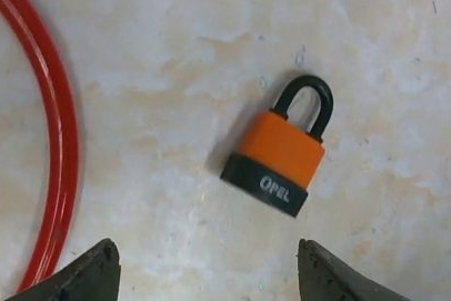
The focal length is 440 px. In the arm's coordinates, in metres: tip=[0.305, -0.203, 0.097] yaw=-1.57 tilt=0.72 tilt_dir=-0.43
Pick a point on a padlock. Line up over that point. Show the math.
Padlock: pixel (276, 159)
Spot straight below the gripper: (156, 198)
Offset right in the picture ≈ 0.056 m
Offset up in the picture ≈ 0.021 m
Picture right, in the arm's axes = (cos(yaw), sin(yaw)) = (cos(-1.57), sin(-1.57)) = (0.001, -1.000)
Picture up, in the arm's axes = (-sin(yaw), cos(yaw)) = (1.000, 0.001)
Move = offset right × picture right + offset up × picture up = 0.056 × (0.001, -1.000) + 0.021 × (1.000, 0.001) = (0.021, -0.056) m
Goal = tip + move = (0.305, -0.203) + (0.021, -0.056) = (0.326, -0.259) m
Distance to move = √(0.021² + (-0.056)²) = 0.060 m
Lined up before the move (within 0.02 m)? 0.060 ≥ 0.02, so no
